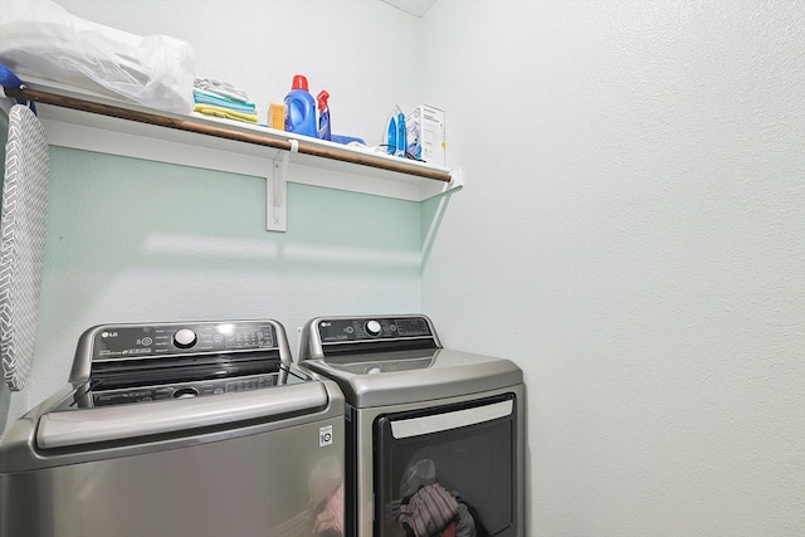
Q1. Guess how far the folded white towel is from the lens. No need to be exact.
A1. 170 cm

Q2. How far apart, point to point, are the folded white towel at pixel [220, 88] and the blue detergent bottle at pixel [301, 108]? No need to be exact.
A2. 31 cm

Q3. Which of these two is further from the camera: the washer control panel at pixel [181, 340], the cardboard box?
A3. the cardboard box

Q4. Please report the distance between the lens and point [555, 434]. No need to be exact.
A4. 156 cm

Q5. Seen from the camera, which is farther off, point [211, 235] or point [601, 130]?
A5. point [211, 235]

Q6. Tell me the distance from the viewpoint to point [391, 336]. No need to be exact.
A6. 202 cm

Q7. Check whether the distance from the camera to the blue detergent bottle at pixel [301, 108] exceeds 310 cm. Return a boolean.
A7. false

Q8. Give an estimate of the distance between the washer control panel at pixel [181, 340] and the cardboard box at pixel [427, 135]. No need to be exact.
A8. 132 cm

